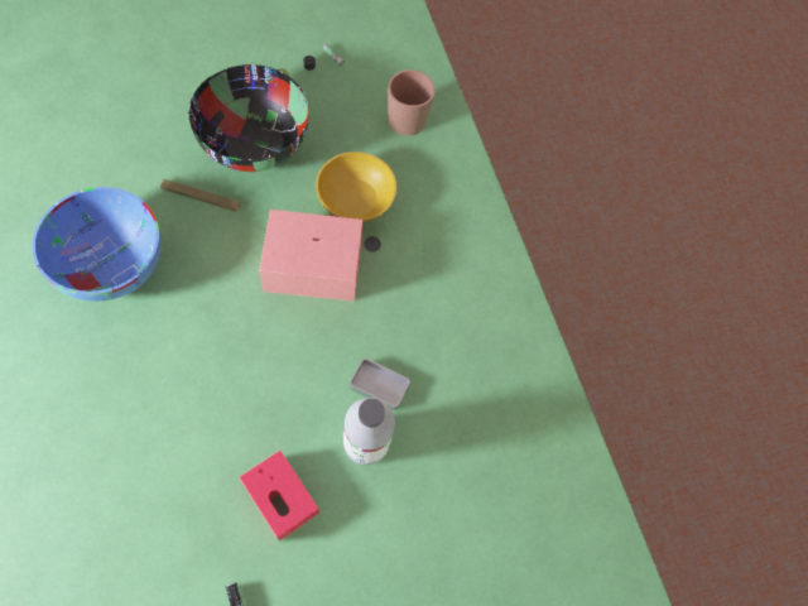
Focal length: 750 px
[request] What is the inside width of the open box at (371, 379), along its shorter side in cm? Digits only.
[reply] 4
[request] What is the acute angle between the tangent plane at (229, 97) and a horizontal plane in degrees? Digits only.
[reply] 57
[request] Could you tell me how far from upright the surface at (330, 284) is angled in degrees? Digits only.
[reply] 1
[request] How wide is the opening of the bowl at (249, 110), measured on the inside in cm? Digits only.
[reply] 17
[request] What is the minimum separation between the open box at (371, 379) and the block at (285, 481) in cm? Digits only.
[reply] 12
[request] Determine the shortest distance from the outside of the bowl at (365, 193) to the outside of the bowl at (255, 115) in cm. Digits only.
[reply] 4
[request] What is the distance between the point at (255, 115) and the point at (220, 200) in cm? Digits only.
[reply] 16
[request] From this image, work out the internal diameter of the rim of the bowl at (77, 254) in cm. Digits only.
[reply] 15
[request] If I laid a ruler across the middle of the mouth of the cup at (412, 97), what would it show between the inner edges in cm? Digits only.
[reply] 6
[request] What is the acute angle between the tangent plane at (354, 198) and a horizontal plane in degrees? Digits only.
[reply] 0
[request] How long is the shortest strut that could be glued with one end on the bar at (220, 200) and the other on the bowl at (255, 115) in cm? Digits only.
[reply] 4
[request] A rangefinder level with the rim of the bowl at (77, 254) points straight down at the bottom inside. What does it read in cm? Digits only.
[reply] 7
